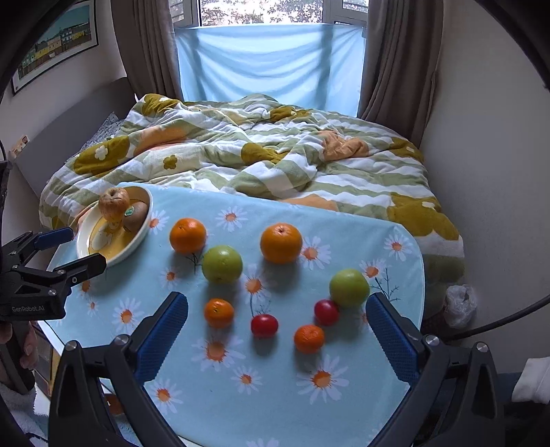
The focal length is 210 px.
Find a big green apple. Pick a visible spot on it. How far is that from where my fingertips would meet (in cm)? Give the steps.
Where the fingertips would meet: at (277, 293), depth ≈ 12.9 cm
Big green apple: at (222, 264), depth ≈ 25.1 cm
Forward = object depth − fingertip depth = 25.1 − 12.9 = 12.2 cm
Right of the fingertips ≈ -6.6 cm
Down from the fingertips ≈ 0.0 cm
Distance = √(forward² + right² + down²) = √(12.2² + (-6.6)² + 0.0²) = 13.9 cm
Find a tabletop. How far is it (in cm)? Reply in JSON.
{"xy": [343, 406], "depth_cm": 18.1}
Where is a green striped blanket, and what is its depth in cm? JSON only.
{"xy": [275, 154], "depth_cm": 76.5}
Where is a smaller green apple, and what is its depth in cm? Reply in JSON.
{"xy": [350, 287], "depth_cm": 23.4}
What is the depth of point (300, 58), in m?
1.008
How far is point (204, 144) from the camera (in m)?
0.757
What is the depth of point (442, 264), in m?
0.398
